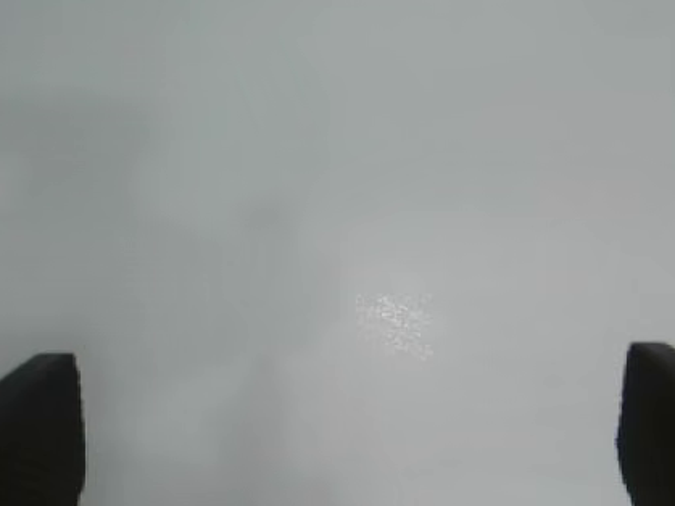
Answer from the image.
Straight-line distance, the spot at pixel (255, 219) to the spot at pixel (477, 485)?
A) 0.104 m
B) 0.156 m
B)
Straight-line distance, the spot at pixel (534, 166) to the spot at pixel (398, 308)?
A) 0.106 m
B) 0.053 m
A)
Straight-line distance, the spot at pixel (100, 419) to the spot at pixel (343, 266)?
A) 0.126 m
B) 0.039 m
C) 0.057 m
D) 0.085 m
A)
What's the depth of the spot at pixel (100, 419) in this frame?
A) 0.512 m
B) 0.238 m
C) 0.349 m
C)
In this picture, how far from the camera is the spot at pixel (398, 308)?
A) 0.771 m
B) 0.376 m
B)
